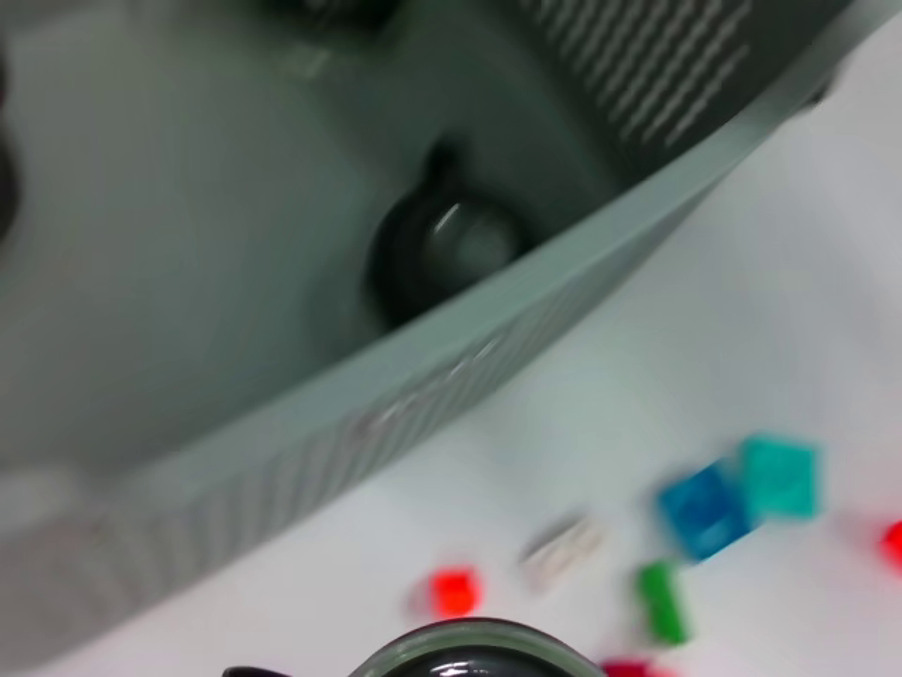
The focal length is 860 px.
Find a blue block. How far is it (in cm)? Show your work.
Pixel: (702, 508)
Edges: (687, 479), (726, 545)
Apparent size = √((726 - 687)² + (545 - 479)²) = 77 px
Physical size ≈ 3.1 cm
Distance = focal length · physical size / apparent size = 860 · 3.1 / 77 = 34.6 cm
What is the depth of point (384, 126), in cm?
40.5
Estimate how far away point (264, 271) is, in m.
0.364
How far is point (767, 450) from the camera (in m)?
0.374
